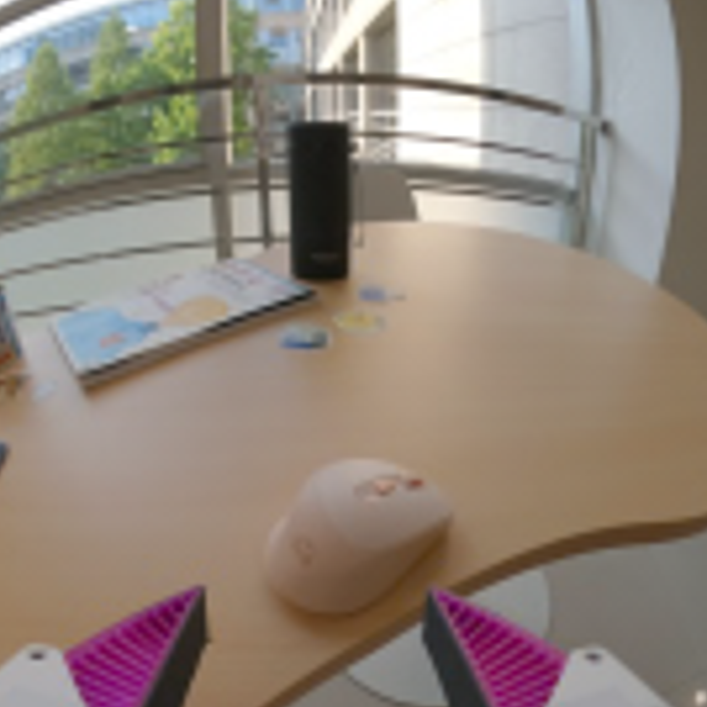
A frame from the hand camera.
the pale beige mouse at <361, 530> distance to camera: 8.3 in
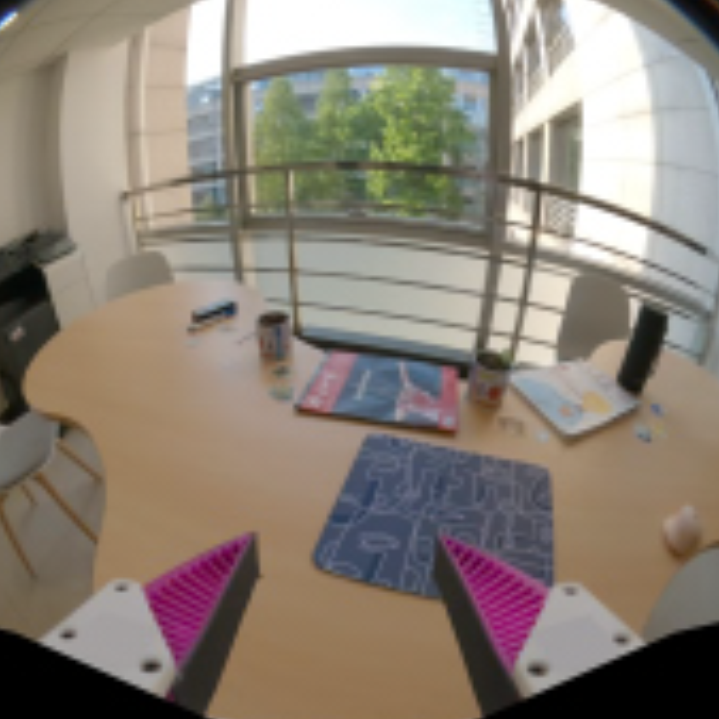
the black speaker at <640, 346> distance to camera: 26.9 in
